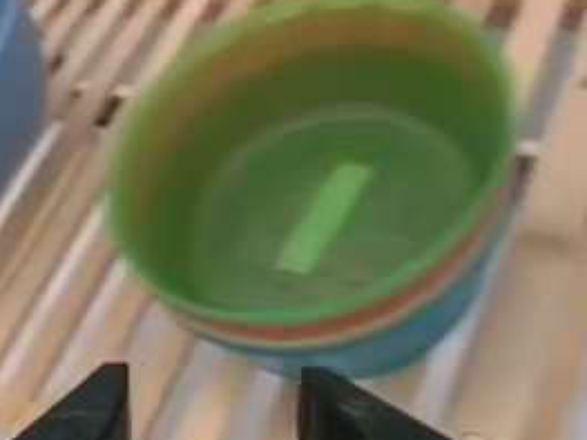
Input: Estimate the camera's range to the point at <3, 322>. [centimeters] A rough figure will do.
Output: 29 cm
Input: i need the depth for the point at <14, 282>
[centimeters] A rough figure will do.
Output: 30 cm
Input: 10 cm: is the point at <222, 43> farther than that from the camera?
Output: yes
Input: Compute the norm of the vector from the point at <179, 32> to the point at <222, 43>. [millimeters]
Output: 126 mm
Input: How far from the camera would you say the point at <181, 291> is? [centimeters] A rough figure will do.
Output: 23 cm
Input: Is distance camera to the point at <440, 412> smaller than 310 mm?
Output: yes
